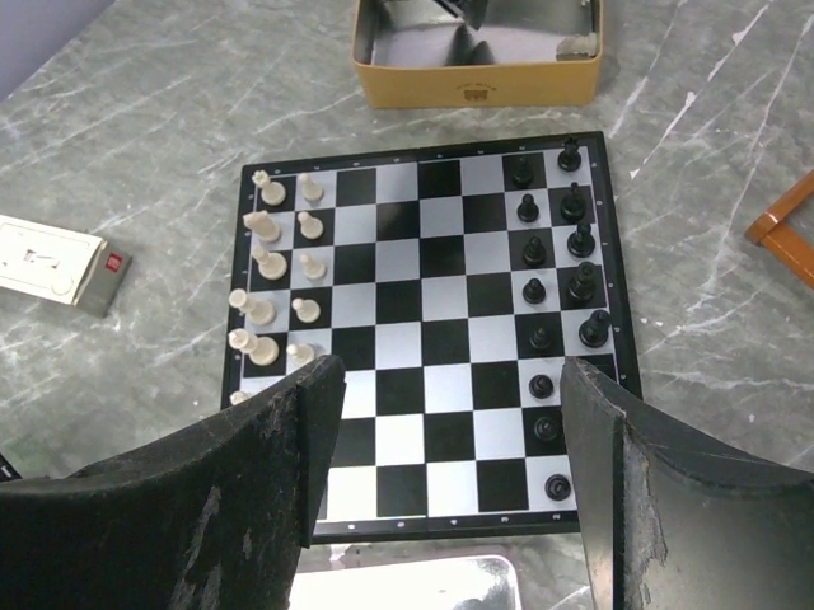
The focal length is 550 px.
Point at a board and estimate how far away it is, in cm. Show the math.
Position in the image: (448, 450)
Endpoints: (225, 366), (632, 326)
Span in pixels = √((632 − 225)² + (366 − 326)²) = 409 px
Actual span ≈ 28.2 cm
Depth = focal length × actual span / span in pixels = 550 × 28.2 / 409 = 37.9 cm
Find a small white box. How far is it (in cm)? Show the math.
Position in the image: (55, 263)
Endpoints: (32, 295), (53, 226)
Span in pixels = √((53 − 32)² + (295 − 226)²) = 72 px
Actual span ≈ 5.4 cm
Depth = focal length × actual span / span in pixels = 550 × 5.4 / 72 = 41.2 cm
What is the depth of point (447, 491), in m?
0.347
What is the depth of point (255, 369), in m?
0.383
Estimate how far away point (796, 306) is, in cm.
38.0
